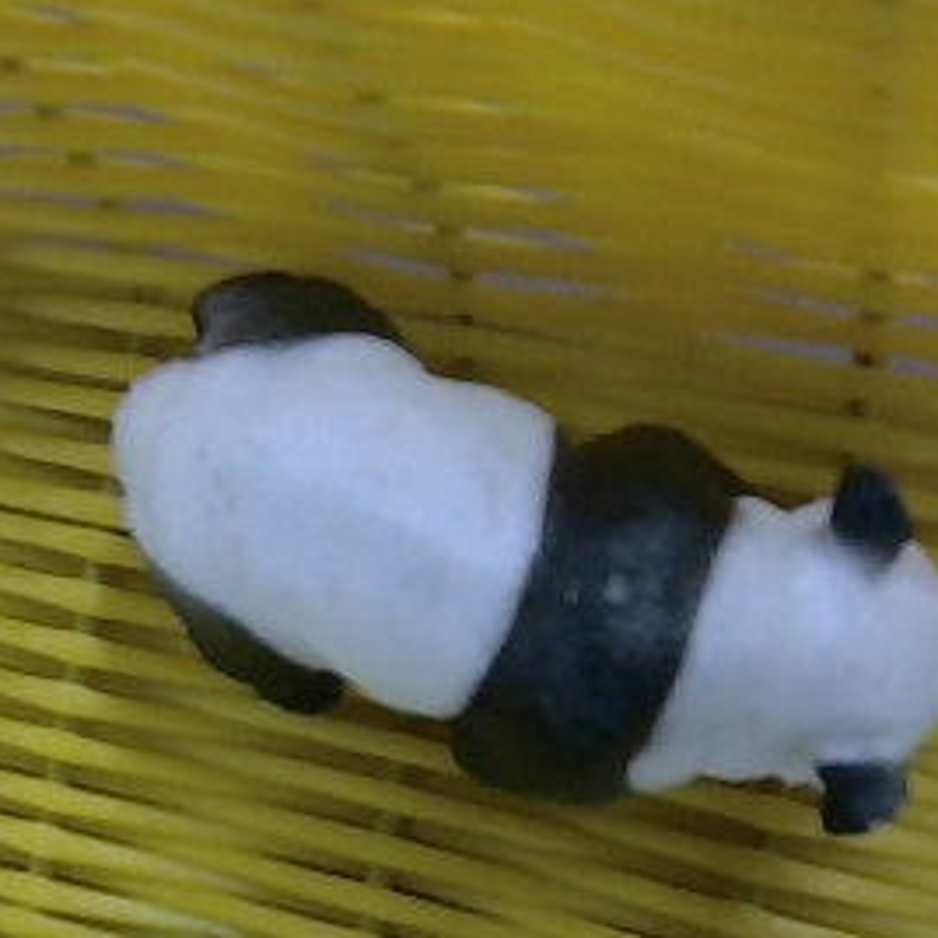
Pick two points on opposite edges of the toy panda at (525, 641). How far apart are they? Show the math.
Real span: about 3.2 cm
Edge pixels: (479, 775), (596, 438)
Span in the image = sqrt((596 - 479)^2 + (775 - 438)^2) = 357 px
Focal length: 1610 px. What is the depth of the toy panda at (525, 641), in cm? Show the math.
Distance from the camera = focal length * real span / span in the image = 1610 * 3.2 / 357 = 14.4 cm
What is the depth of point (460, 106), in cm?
14.6
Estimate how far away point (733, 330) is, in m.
0.169
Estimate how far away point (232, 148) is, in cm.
16.3
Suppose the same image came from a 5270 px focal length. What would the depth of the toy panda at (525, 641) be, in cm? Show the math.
Distance from the camera = focal length * real span / span in the image = 5270 * 3.2 / 357 = 47.2 cm
